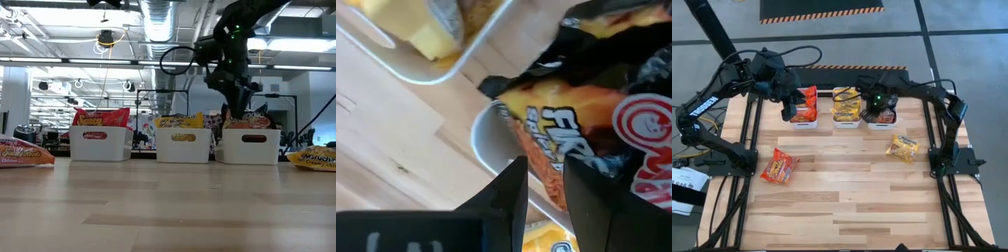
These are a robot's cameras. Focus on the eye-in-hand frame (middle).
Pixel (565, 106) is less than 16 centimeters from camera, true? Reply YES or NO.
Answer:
YES
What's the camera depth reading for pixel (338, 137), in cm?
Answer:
23 centimeters
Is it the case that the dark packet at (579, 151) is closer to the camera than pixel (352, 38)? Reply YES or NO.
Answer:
YES
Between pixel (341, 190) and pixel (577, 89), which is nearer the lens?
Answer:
pixel (577, 89)
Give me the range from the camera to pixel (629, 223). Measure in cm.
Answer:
5 centimeters
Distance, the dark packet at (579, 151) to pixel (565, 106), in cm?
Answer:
2 centimeters
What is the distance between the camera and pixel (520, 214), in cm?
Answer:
8 centimeters
